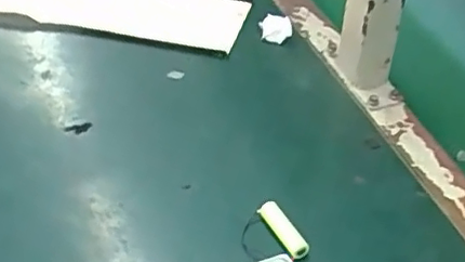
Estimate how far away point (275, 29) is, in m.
0.667
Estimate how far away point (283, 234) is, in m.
0.485
